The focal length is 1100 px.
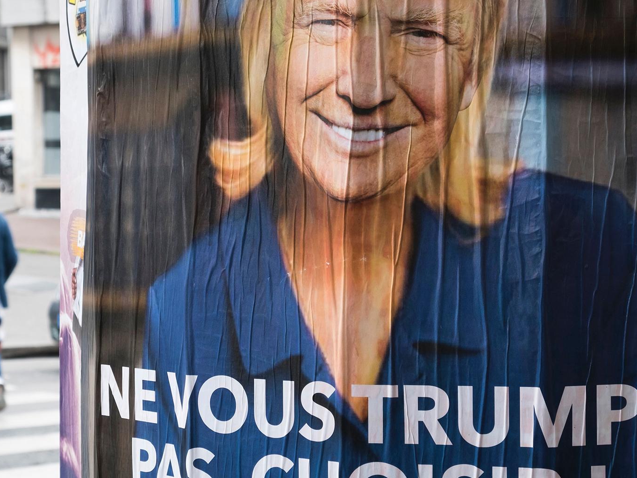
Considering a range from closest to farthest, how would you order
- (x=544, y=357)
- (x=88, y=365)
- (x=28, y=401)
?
(x=544, y=357) < (x=88, y=365) < (x=28, y=401)

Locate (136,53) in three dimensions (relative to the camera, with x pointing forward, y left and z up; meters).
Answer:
(2.15, 0.36, 0.36)

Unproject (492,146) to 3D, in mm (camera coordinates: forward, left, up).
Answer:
(1903, -300, 159)

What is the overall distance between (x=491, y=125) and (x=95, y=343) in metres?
0.93

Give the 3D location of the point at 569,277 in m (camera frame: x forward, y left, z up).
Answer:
(1.91, -0.43, -0.07)

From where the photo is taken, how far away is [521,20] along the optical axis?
1890 millimetres

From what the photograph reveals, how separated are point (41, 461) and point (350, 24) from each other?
6.30 m

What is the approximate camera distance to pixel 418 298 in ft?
6.31

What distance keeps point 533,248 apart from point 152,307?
740 millimetres

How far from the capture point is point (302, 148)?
1.99m

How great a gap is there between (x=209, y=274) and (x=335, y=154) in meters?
0.33

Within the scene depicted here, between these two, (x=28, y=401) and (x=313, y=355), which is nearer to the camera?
(x=313, y=355)

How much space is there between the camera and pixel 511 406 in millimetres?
1907

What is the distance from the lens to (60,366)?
263 cm

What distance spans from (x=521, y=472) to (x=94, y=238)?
3.20 ft

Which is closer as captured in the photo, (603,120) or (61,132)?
(603,120)

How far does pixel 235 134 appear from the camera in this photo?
2035 mm

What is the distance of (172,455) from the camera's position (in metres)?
2.11

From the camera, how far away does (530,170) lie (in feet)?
6.24

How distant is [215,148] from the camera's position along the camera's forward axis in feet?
6.74

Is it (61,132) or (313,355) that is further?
(61,132)

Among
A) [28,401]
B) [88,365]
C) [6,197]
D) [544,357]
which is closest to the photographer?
[544,357]

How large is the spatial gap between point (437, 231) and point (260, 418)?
1.55 feet
